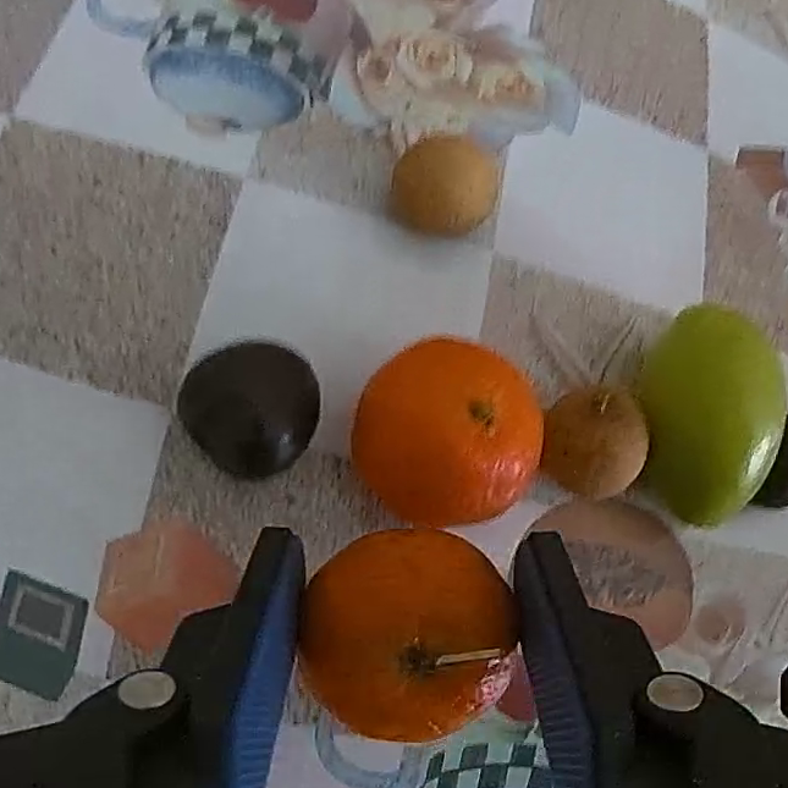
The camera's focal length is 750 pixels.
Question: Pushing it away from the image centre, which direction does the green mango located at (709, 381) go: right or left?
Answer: right

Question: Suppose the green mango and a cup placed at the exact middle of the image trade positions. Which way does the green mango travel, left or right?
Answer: left

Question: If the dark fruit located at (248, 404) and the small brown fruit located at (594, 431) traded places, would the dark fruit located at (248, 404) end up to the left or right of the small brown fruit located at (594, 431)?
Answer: right

